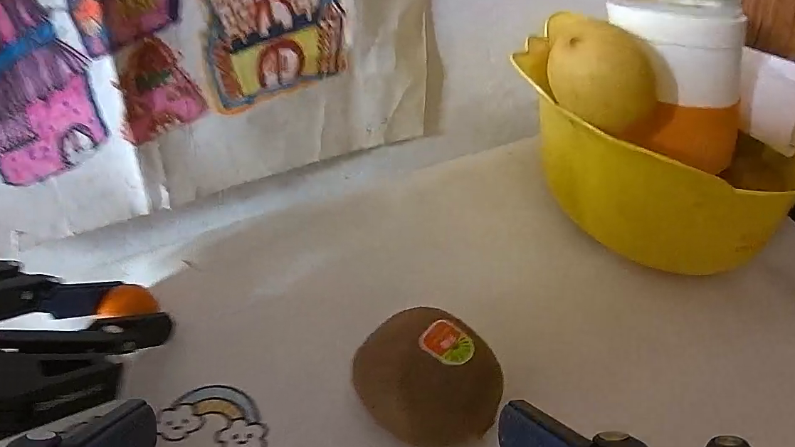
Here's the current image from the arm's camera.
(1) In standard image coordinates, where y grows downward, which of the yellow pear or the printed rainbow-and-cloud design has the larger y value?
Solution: the printed rainbow-and-cloud design
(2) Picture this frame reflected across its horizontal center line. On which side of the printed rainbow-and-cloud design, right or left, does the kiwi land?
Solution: right
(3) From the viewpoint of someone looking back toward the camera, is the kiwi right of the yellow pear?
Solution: yes
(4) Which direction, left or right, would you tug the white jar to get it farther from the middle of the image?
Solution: right
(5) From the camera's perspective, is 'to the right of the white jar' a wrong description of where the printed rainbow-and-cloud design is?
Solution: yes
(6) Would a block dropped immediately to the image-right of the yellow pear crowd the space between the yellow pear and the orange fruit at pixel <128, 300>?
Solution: no
